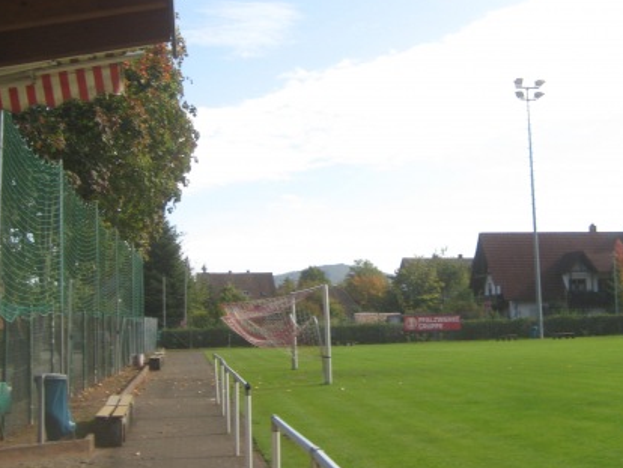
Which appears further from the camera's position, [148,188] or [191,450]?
[148,188]

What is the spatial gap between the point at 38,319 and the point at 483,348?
31.7 meters

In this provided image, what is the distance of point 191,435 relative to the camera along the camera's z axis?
1549 centimetres

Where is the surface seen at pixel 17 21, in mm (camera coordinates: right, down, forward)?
(-1635, -1181, 5463)

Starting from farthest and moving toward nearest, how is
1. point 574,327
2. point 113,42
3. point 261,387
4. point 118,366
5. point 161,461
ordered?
point 574,327 → point 118,366 → point 261,387 → point 161,461 → point 113,42

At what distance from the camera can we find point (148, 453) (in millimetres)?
13474

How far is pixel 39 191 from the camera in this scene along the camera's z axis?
15.5 metres

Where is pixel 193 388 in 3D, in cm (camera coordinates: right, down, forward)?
(-314, 413, 2612)

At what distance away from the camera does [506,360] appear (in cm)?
3208

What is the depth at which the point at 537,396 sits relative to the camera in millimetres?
18327

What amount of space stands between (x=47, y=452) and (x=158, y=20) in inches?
342

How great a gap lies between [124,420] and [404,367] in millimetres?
16944

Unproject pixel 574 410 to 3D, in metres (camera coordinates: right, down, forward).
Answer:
(4.30, 2.88, 15.81)

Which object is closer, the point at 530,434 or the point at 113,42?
the point at 113,42

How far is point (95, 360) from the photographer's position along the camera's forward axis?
25.7 meters

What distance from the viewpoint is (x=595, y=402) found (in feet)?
54.9

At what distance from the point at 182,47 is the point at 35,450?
18.4 m

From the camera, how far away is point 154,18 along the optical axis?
5.87m

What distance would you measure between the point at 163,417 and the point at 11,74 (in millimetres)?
13327

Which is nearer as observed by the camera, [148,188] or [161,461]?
[161,461]

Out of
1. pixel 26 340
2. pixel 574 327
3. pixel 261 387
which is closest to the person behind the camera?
pixel 26 340

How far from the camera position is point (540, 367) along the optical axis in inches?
1055

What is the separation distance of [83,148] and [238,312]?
1171cm
